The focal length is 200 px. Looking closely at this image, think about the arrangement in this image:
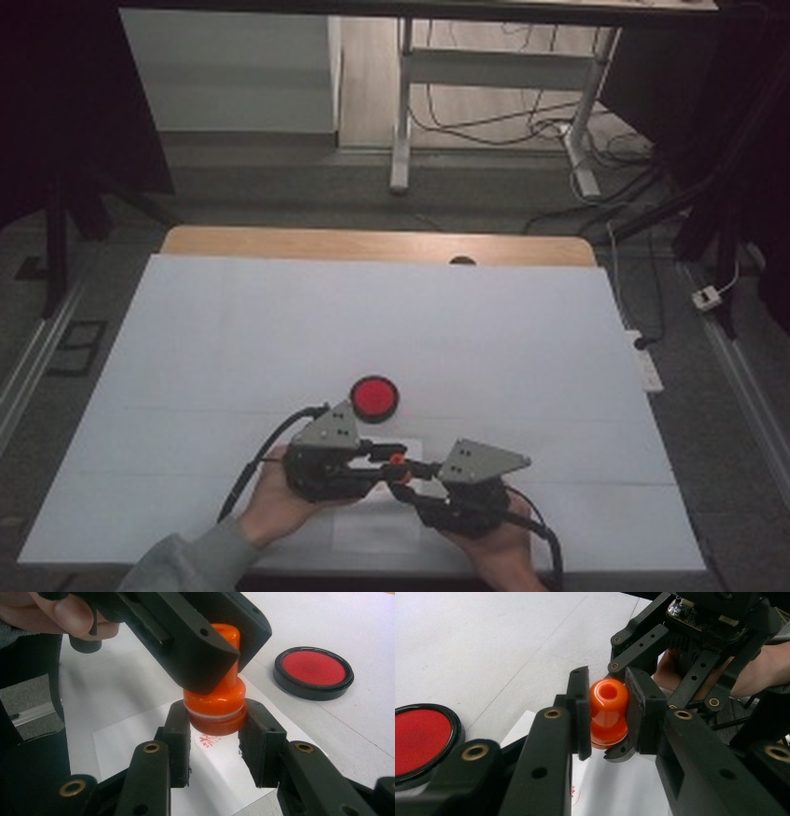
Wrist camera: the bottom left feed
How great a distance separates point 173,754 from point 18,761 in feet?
0.917

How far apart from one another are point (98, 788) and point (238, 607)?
0.248ft

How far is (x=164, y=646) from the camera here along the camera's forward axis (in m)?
0.062

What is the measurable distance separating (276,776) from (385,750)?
0.125 m

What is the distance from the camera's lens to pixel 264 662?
221 mm

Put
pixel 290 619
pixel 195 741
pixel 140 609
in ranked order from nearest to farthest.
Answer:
1. pixel 140 609
2. pixel 195 741
3. pixel 290 619

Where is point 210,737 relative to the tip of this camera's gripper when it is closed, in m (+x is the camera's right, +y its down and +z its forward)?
(0.001, 0.020, 0.046)

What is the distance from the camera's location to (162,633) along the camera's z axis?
0.062m

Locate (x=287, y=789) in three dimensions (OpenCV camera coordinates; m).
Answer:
(0.030, 0.028, 0.066)

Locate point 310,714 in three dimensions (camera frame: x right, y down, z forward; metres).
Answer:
(0.095, 0.009, 0.168)

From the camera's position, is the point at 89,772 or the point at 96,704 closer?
the point at 89,772

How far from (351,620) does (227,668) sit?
30.8 centimetres

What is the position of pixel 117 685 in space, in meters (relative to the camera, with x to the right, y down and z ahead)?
(-0.083, -0.018, 0.208)

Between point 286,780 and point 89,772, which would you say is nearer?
point 286,780

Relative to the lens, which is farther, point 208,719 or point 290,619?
point 290,619

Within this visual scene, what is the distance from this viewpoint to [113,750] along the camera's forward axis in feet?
0.513

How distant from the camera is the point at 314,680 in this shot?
179 mm

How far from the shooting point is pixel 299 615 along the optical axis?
291 mm

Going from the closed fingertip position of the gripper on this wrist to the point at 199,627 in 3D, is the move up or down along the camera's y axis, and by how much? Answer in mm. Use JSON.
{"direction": "up", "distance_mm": 28}

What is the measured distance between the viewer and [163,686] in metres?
0.203

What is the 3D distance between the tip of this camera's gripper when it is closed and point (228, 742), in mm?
50

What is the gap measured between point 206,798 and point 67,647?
0.261 m

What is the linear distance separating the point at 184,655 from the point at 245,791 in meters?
0.104

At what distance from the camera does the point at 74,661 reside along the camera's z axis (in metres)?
0.242

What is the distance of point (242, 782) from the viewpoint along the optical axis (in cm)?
13.3

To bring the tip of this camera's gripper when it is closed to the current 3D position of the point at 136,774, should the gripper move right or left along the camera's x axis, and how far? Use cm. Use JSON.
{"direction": "left", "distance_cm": 2.6}

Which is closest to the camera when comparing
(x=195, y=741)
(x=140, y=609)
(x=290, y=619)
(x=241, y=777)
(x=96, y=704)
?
(x=140, y=609)
